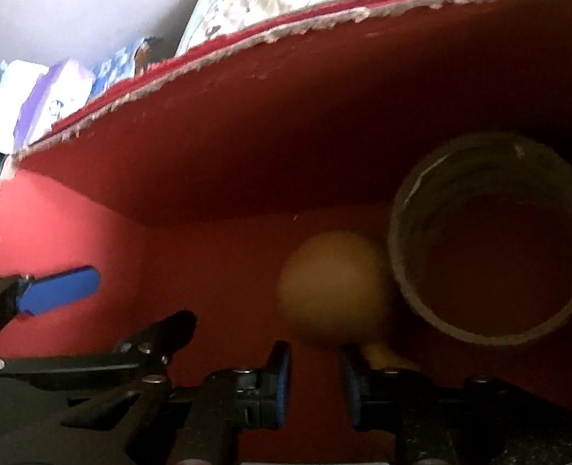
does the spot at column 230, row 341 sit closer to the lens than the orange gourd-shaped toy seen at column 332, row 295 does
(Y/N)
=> N
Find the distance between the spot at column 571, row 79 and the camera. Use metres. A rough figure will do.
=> about 0.10 m
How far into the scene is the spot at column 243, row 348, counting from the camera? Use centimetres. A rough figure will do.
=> about 22 cm
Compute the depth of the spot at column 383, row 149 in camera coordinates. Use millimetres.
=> about 159 mm
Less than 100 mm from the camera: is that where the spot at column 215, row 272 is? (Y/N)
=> N
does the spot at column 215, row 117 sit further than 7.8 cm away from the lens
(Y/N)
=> Y
